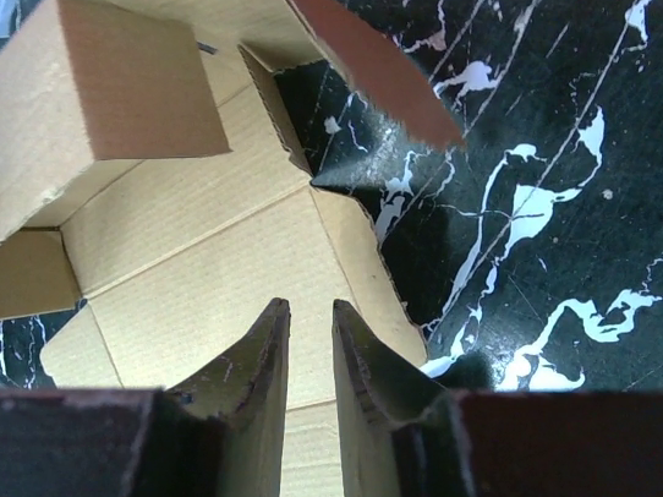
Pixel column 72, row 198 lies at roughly 251 mm from the camera.
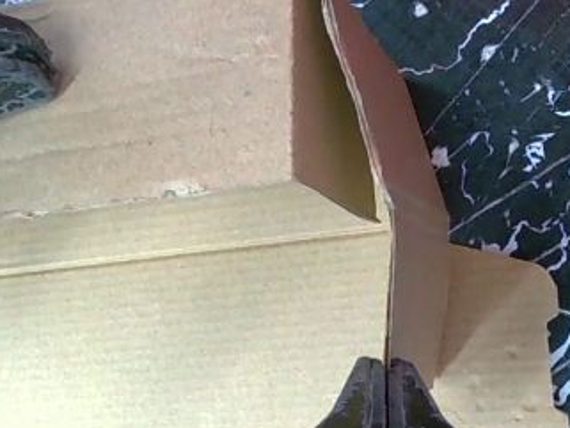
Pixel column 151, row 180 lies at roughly 144 mm from the camera.
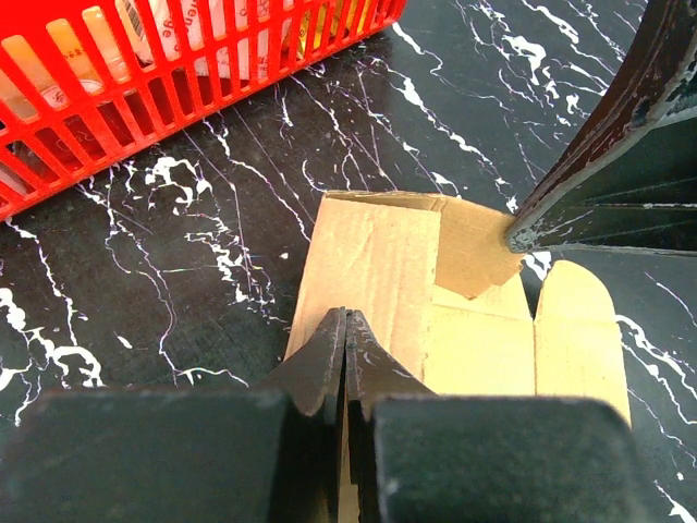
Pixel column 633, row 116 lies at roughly 131 mm from the camera.
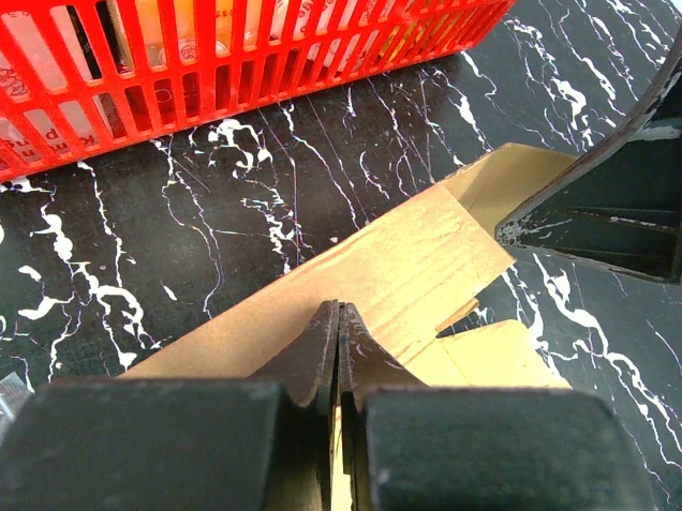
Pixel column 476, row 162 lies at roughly 205 mm from the camera.
